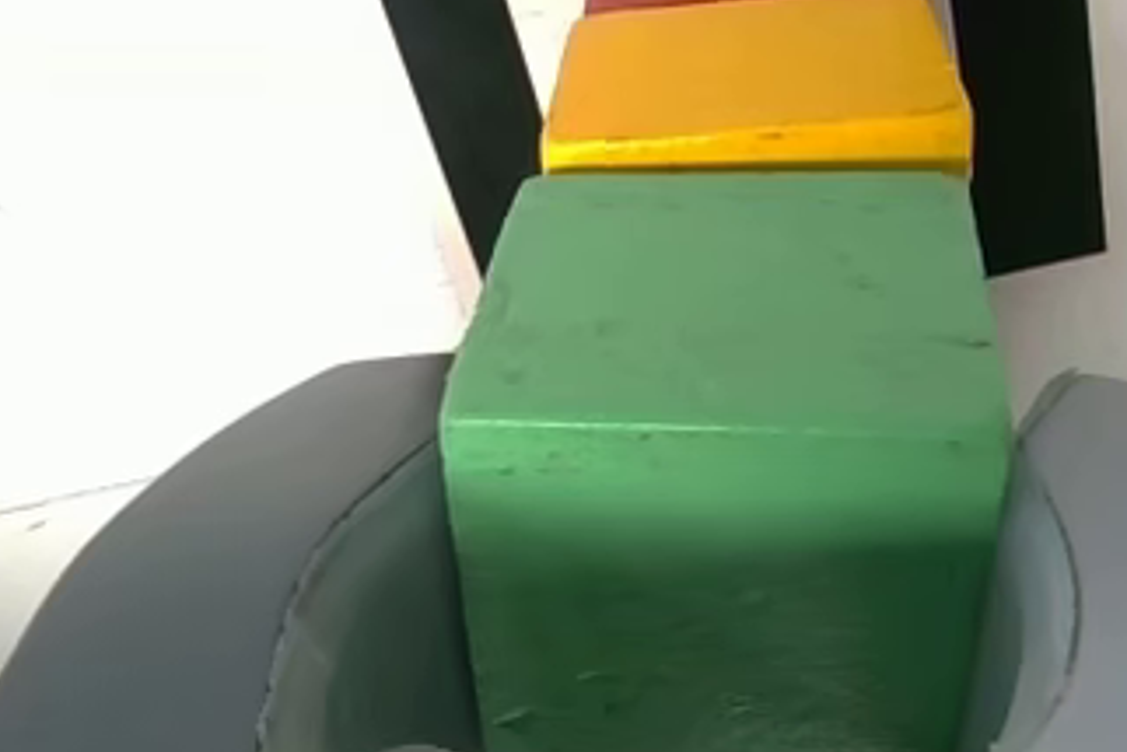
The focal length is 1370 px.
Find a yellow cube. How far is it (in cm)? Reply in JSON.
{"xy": [824, 75], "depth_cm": 13.5}
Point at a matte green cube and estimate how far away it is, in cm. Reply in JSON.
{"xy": [722, 424], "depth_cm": 9.5}
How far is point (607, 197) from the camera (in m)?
0.122
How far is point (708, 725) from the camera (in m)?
0.109
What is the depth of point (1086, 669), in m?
0.073
